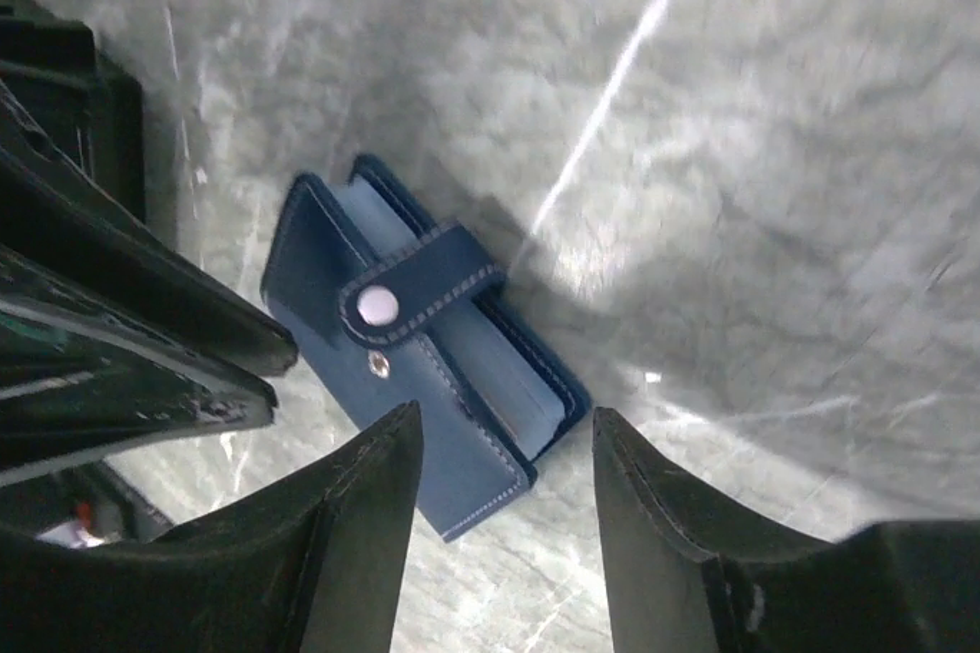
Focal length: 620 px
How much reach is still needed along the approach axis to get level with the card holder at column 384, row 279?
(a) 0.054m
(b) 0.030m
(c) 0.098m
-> b
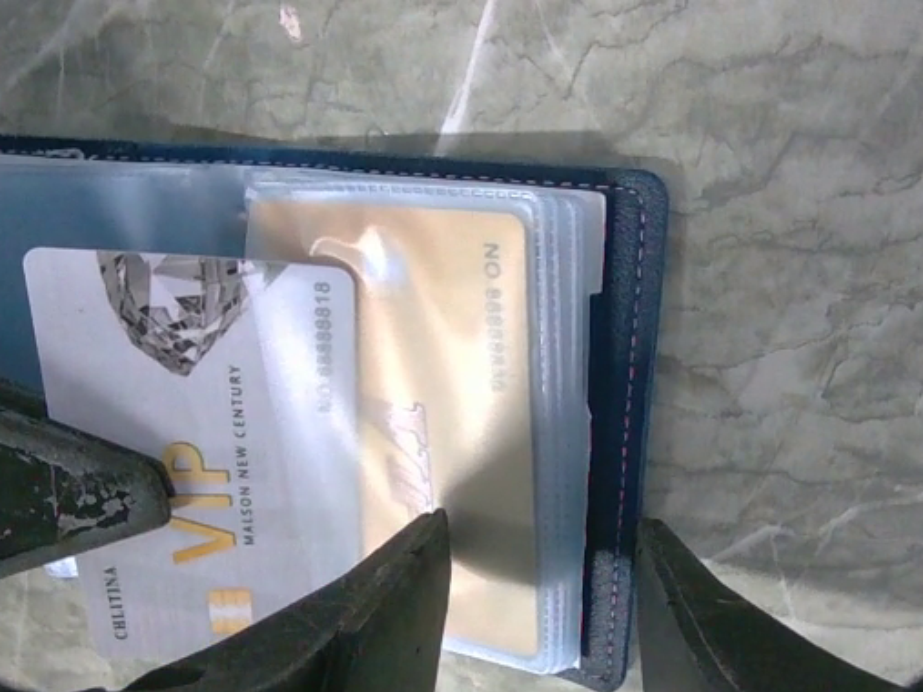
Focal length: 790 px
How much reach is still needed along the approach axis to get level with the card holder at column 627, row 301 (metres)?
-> 0.020m
